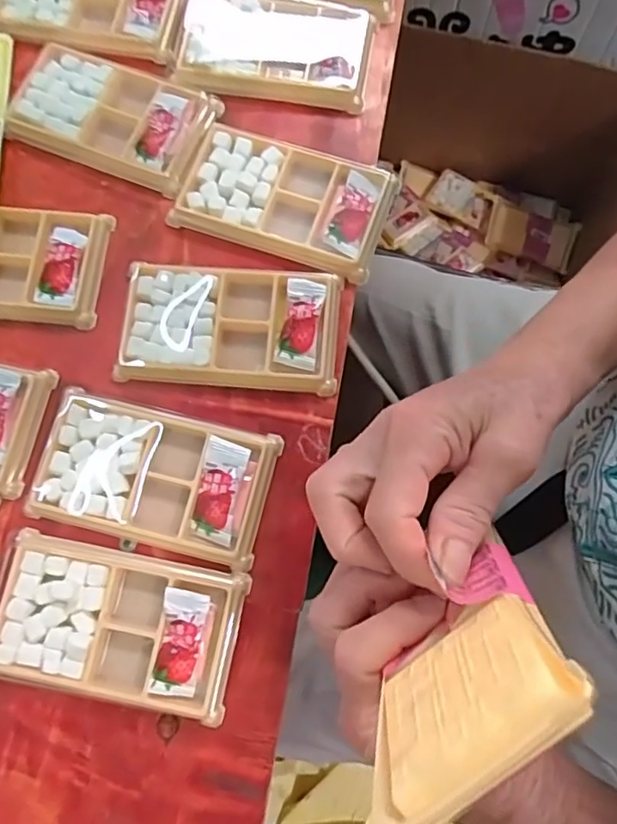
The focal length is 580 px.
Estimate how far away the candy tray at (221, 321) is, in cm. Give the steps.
Edges: (122, 326), (337, 339)
Physical span ≈ 13.6 cm
Span in the image = √((337 - 122)² + (339 - 326)²) = 215 px
Distance from the camera = focal length · physical span / span in the image = 580 · 13.6 / 215 = 36.7 cm
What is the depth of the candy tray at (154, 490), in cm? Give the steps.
Edges: (42, 452), (264, 505)
Physical span ≈ 13.6 cm
Span in the image = √((264 - 42)² + (505 - 452)²) = 228 px
Distance from the camera = focal length · physical span / span in the image = 580 · 13.6 / 228 = 34.6 cm
